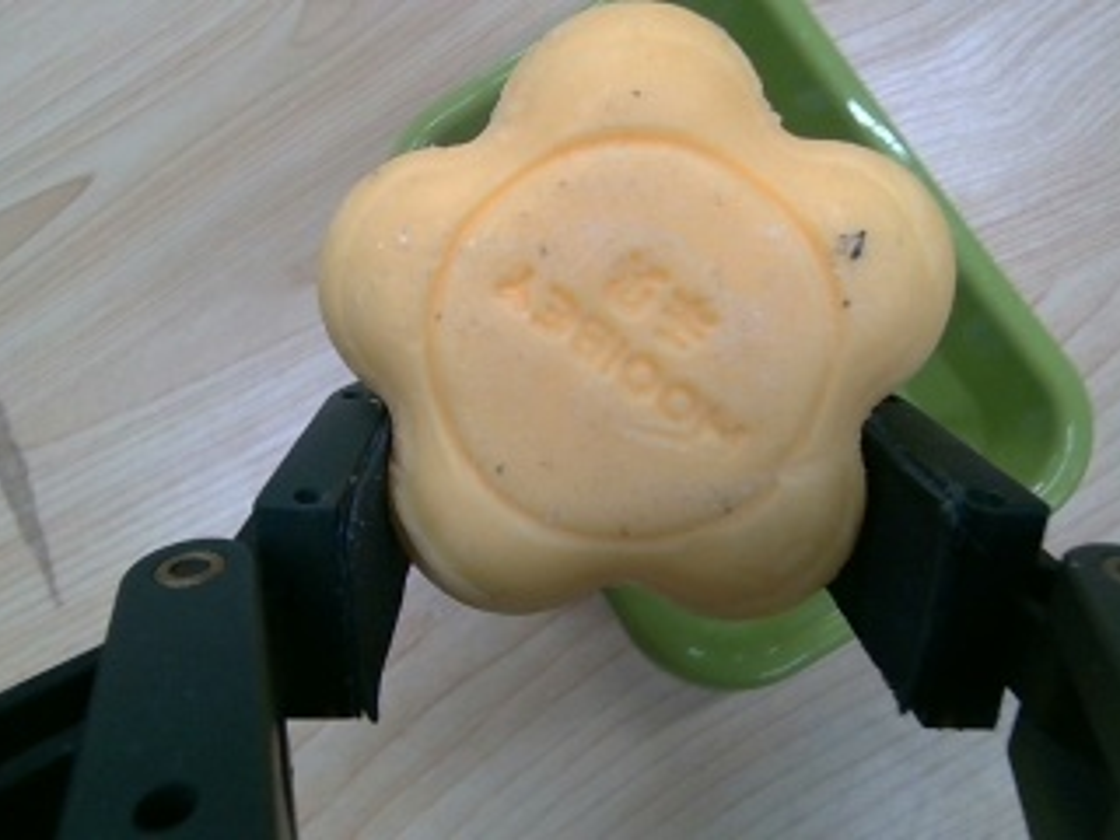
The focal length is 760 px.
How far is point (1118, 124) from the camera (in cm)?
17.0
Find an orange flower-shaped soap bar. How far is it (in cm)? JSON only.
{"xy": [638, 285], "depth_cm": 7.0}
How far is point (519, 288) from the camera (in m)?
0.072
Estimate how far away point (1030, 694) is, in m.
0.071
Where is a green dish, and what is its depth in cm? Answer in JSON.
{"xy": [999, 386], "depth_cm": 14.0}
